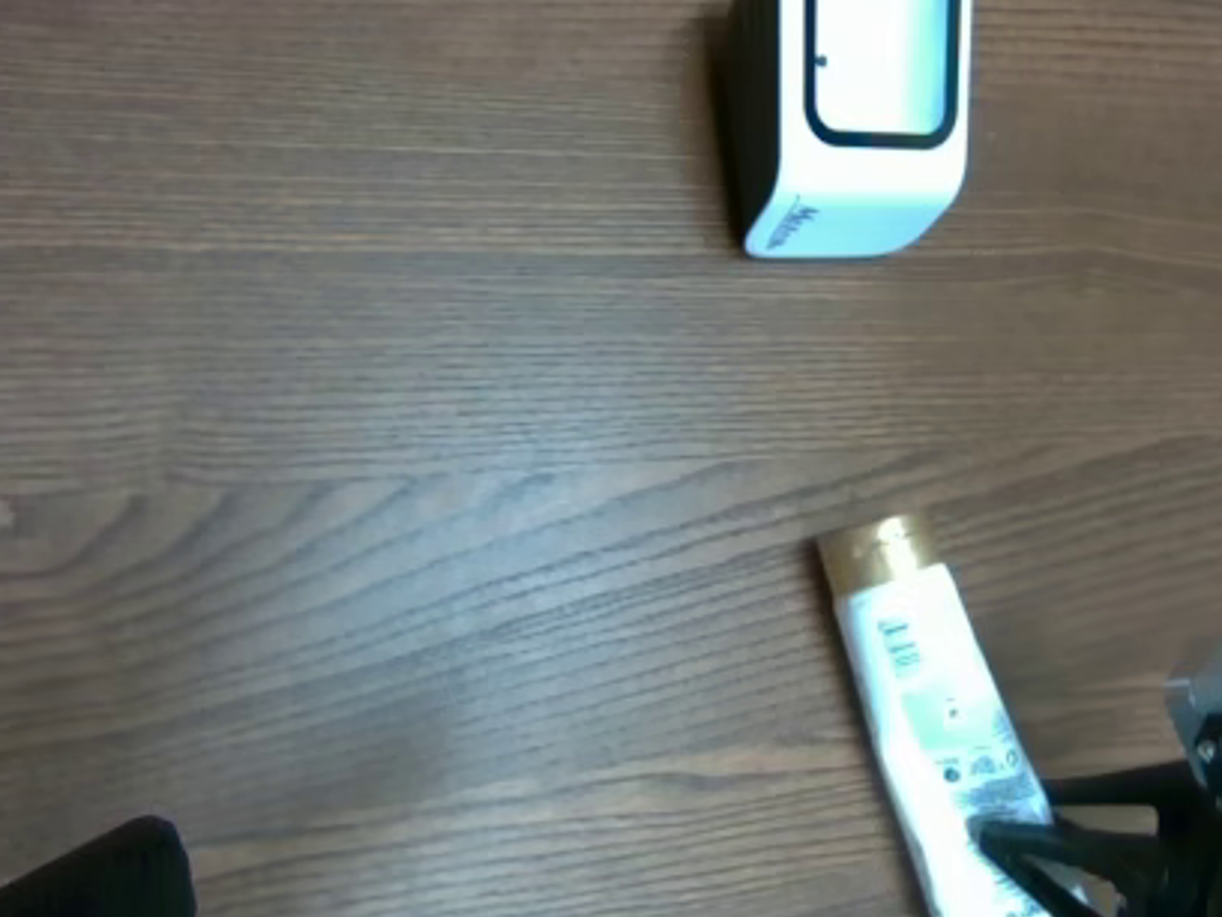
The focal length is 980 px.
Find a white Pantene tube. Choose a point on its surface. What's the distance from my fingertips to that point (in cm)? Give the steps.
Where the fingertips would meet: at (676, 875), depth ≈ 9.5 cm
White Pantene tube: at (956, 768), depth ≈ 39.5 cm
Ahead = object depth - fingertip depth = 39.5 - 9.5 = 30.0 cm
Right of the fingertips ≈ 11.1 cm
Down from the fingertips ≈ 6.3 cm
Total distance = sqrt(ahead^2 + right^2 + down^2) = sqrt(30.0^2 + 11.1^2 + 6.3^2) = 32.6 cm
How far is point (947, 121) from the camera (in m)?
0.397
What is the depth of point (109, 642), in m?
0.327
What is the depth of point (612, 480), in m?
0.398
